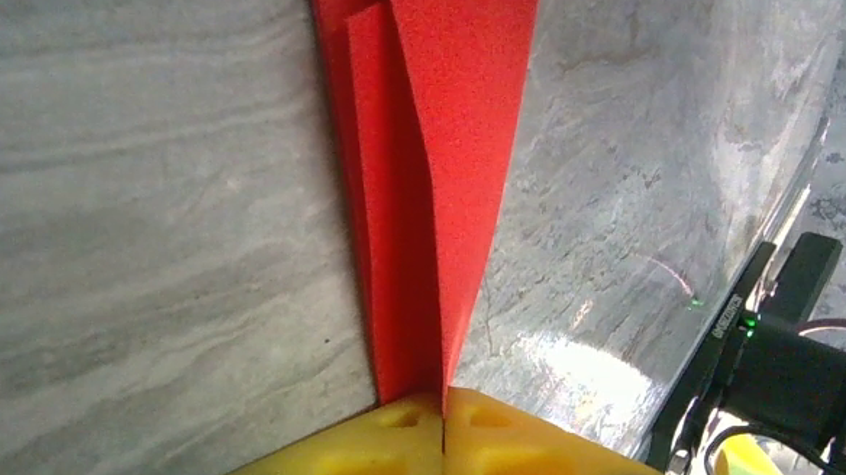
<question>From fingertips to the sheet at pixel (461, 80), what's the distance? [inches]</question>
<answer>2.2 in</answer>
